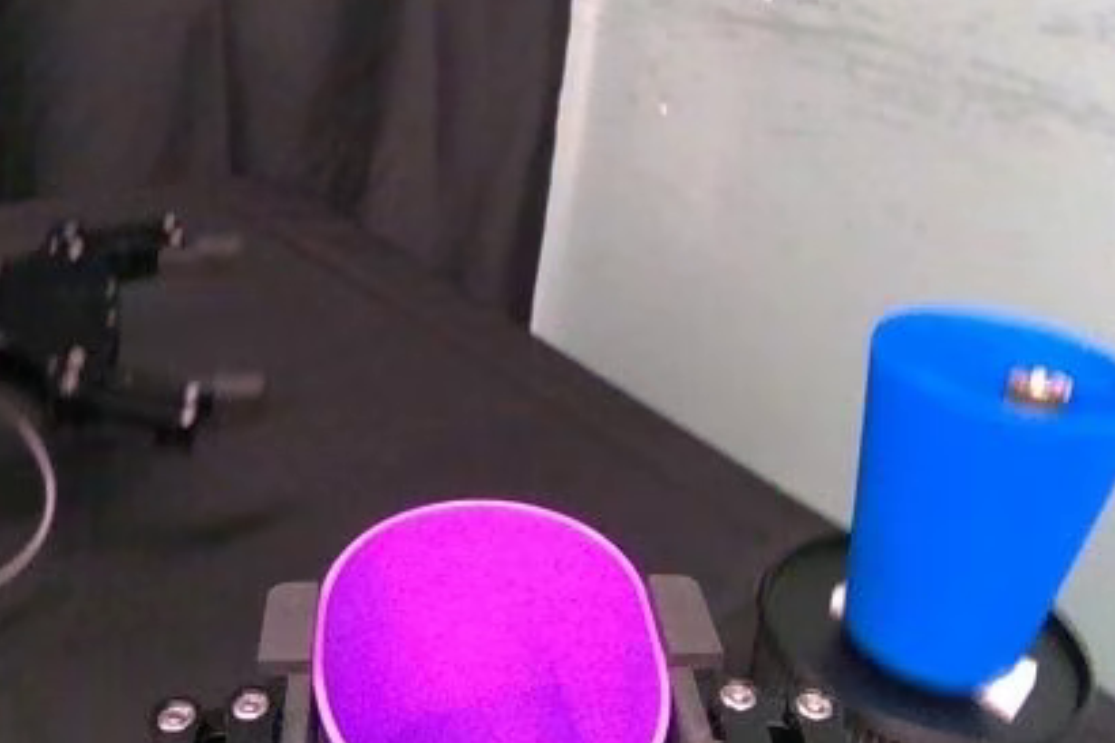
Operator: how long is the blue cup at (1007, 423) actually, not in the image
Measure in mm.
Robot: 95 mm
